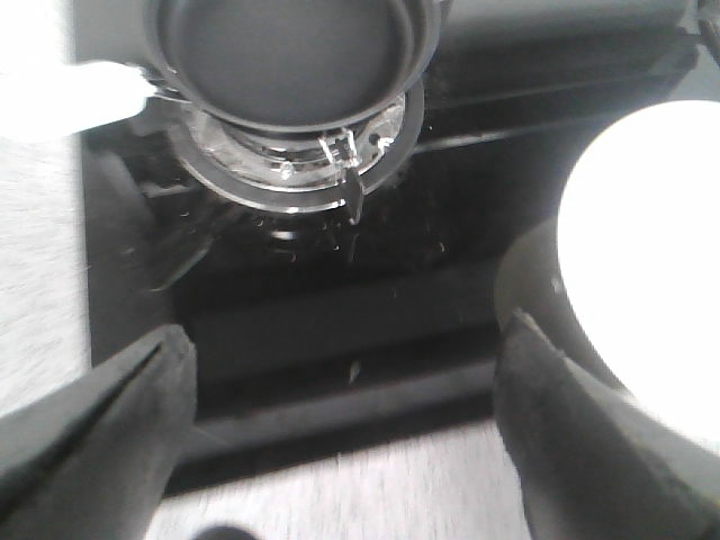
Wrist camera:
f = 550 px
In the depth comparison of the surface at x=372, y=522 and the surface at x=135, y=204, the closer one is the surface at x=372, y=522.
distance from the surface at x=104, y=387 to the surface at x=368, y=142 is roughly 31.2 cm
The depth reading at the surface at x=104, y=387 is 8.2 cm.
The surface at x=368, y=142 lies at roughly 37.7 cm from the camera.
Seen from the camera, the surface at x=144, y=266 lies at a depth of 34.1 cm.
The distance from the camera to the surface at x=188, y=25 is 33.1 cm.
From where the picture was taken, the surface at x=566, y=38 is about 43.3 cm away.
